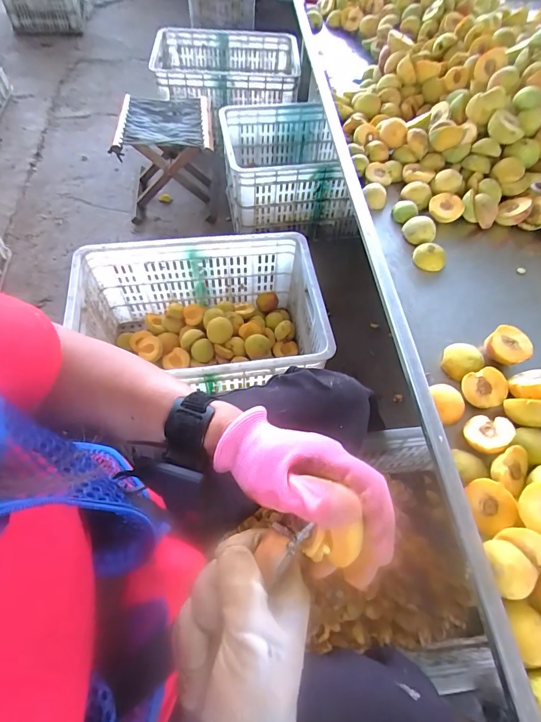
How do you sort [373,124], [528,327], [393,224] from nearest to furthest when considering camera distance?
1. [528,327]
2. [393,224]
3. [373,124]

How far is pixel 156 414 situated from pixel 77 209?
1.31 metres

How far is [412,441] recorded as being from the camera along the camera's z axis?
701 millimetres

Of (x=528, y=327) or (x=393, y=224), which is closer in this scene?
(x=528, y=327)

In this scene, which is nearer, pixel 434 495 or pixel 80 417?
pixel 80 417

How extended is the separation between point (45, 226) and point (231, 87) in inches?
32.49

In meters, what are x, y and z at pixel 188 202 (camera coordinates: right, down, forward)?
(-0.292, -0.565, 1.372)

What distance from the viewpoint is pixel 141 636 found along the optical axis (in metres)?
0.30

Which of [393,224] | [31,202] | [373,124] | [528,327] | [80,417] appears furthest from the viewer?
[31,202]

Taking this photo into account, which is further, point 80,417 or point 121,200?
point 121,200

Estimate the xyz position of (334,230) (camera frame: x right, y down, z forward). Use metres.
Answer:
(0.217, -0.438, 1.288)

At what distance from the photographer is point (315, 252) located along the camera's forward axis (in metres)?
1.31

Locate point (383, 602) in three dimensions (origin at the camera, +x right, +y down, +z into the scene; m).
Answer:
(0.216, 0.459, 0.730)

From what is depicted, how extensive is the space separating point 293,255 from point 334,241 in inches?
15.80

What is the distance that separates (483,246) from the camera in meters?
0.79

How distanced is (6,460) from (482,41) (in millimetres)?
1336

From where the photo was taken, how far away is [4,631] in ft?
0.62

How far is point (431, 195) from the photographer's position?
0.81m

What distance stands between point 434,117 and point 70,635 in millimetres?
1100

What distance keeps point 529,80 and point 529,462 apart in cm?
83.9

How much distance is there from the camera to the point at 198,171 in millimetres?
1382

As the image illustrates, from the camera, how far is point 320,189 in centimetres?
116.2

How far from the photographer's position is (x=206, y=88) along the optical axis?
139.1cm
